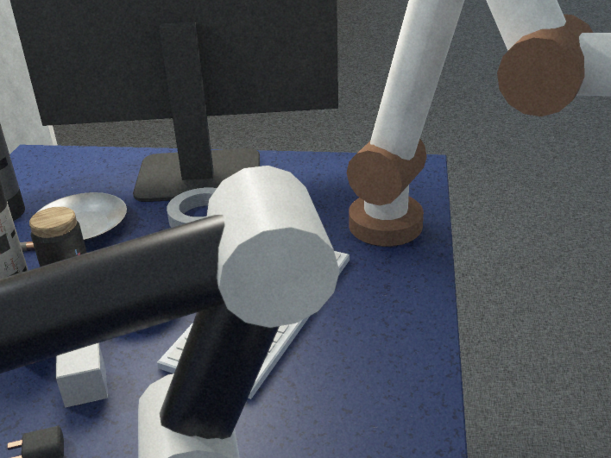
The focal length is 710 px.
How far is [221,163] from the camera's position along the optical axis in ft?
4.304

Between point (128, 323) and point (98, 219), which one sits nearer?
point (128, 323)

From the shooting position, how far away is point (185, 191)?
4.033ft

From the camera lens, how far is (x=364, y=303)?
38.08 inches

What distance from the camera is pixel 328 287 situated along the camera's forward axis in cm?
50.7

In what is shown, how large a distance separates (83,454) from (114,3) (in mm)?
697

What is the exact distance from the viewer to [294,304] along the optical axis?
1.668 feet

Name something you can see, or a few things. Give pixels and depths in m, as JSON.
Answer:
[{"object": "cube", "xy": [81, 376], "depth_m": 0.807}, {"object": "charger", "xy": [39, 447], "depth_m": 0.747}, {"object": "monitor", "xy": [178, 59], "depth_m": 1.147}]

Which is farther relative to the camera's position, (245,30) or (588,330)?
(588,330)

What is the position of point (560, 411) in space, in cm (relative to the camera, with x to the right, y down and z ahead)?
(61.3, 44.0, 171.6)

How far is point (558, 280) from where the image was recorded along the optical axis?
215.0cm

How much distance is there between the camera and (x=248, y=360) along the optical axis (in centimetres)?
54.7

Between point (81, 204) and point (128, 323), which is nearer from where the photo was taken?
point (128, 323)

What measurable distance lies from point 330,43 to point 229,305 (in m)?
0.771

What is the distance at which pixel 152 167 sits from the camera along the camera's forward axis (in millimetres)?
1308

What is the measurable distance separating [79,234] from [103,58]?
359 mm

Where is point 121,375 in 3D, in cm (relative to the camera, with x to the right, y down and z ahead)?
(-22.5, 17.9, 86.7)

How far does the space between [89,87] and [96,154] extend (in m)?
0.221
